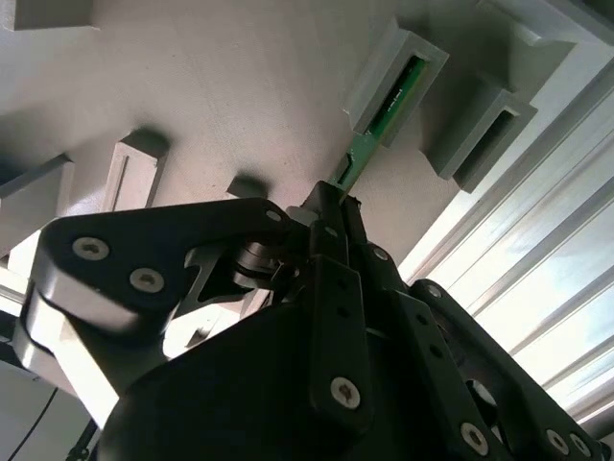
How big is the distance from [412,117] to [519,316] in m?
0.132

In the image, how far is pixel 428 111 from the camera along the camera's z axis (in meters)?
0.149

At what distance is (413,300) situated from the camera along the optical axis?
101 millimetres

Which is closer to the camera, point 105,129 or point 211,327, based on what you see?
point 105,129

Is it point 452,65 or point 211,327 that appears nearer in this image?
point 452,65

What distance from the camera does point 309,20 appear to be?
0.447 ft

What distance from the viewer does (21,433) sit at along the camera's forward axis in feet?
4.633

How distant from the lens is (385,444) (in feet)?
0.220

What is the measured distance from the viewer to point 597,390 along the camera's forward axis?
23.3cm

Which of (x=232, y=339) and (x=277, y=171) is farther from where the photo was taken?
(x=277, y=171)

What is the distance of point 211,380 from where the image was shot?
6.4cm

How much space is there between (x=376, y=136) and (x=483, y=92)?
44 mm

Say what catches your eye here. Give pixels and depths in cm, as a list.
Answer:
- ram [363,146]: 14.3 cm

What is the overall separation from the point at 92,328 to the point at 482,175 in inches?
5.07

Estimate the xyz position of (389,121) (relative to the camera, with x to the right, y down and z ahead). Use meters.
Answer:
(0.029, -0.036, 0.129)

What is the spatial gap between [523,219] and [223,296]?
0.475ft

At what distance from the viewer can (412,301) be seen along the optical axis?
10.0 centimetres

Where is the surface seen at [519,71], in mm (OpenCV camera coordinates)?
(80, -58, 140)
